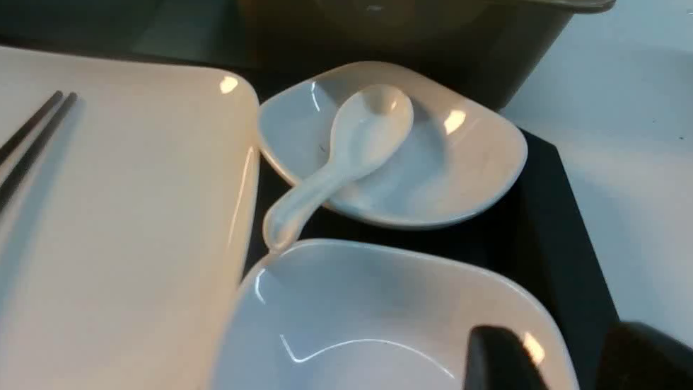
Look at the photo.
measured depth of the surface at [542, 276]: 28.3 centimetres
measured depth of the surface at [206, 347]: 25.4 centimetres
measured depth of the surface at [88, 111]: 35.7 centimetres
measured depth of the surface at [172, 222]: 30.4 centimetres
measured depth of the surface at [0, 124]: 34.0 centimetres
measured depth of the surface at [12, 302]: 25.9 centimetres
